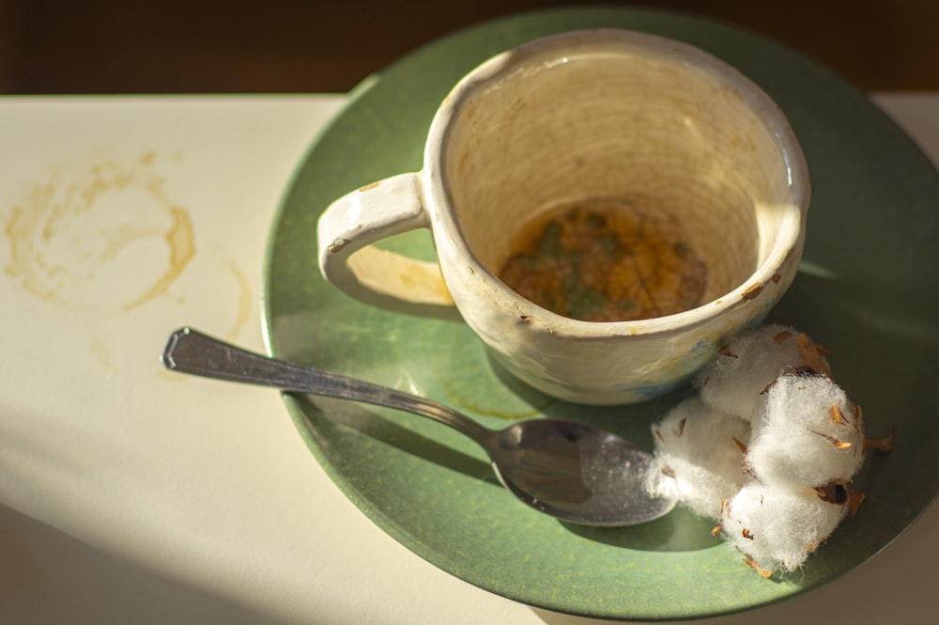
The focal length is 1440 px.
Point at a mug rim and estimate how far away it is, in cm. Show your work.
Location: (617, 42)
Edge pixels: (425, 155), (806, 206)
Span in the image = √((806 - 425)² + (206 - 155)²) = 384 px
Actual span ≈ 9.1 cm
Depth = focal length × actual span / span in the image = 1440 × 9.1 / 384 = 34.1 cm
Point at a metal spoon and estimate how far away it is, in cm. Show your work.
Location: (515, 452)
Edge pixels: (170, 339), (673, 505)
Span in the image = √((673 - 170)² + (505 - 339)²) = 530 px
Actual span ≈ 13.3 cm
Depth = focal length × actual span / span in the image = 1440 × 13.3 / 530 = 36.1 cm
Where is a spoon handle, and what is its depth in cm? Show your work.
Location: (298, 378)
Edge pixels: (165, 347), (489, 431)
Span in the image = √((489 - 165)² + (431 - 347)²) = 335 px
Actual span ≈ 8.5 cm
Depth = focal length × actual span / span in the image = 1440 × 8.5 / 335 = 36.5 cm
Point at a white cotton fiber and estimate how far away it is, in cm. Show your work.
Location: (763, 447)
Edge pixels: (760, 327), (769, 573)
Span in the image = √((769 - 760)² + (573 - 327)²) = 246 px
Actual span ≈ 5.8 cm
Depth = focal length × actual span / span in the image = 1440 × 5.8 / 246 = 34.0 cm
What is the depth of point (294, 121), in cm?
43.4
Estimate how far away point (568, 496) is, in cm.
35.6
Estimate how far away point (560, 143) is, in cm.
39.3
